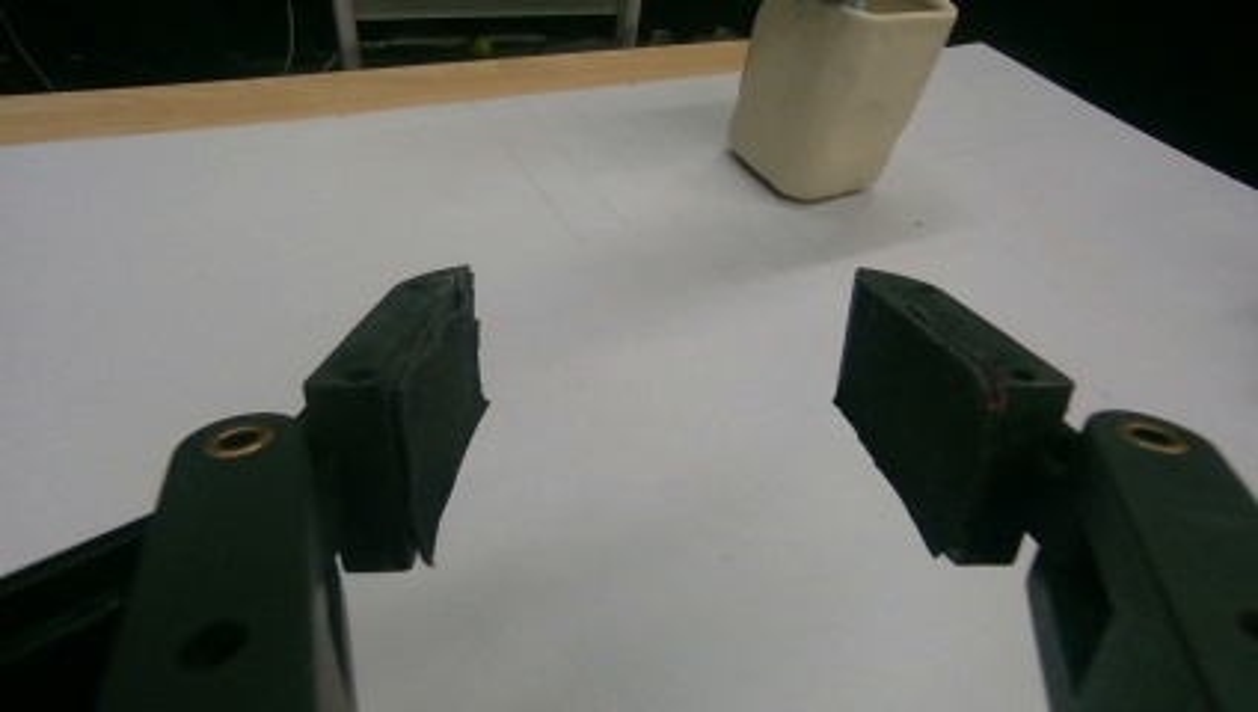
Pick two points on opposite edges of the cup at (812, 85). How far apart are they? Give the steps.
True size ≈ 9.7 cm
Edges: (742, 68), (912, 111)
Size in pixels = √((912 - 742)² + (111 - 68)²) = 175 px
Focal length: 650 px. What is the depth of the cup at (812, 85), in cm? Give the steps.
Distance from the camera = focal length × true size / size in pixels = 650 × 9.7 / 175 = 36.0 cm
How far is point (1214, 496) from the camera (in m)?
0.064
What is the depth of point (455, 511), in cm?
21.7
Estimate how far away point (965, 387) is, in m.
0.080
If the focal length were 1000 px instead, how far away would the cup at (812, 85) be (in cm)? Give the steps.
Distance from the camera = focal length × true size / size in pixels = 1000 × 9.7 / 175 = 55.4 cm
